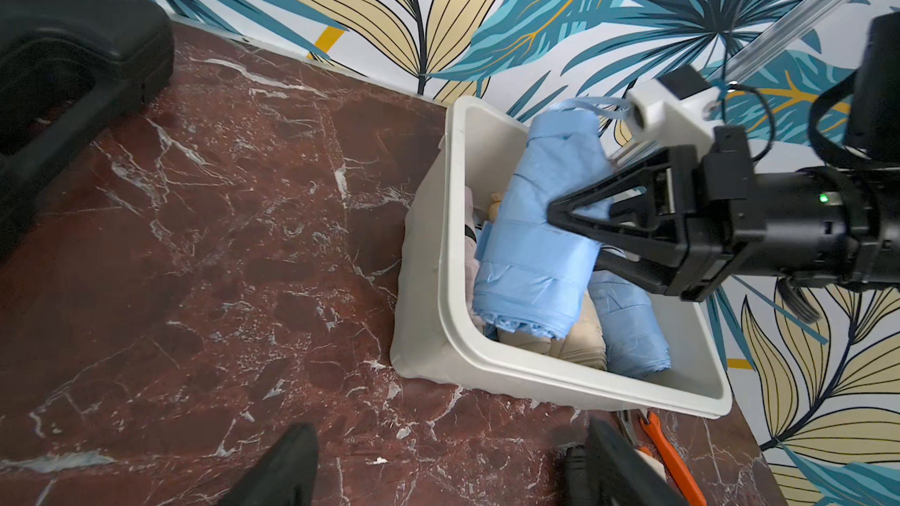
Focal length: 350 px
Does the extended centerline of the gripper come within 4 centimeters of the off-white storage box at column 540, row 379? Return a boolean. False
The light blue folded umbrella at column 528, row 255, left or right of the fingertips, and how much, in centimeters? Right 5.4 centimeters.
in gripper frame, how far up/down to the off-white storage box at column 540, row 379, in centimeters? Down 8.1 centimeters.
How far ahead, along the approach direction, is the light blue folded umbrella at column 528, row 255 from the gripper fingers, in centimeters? 14.5 centimeters.
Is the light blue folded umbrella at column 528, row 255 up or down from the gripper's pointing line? Down.
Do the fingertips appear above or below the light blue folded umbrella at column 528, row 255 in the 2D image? Below.
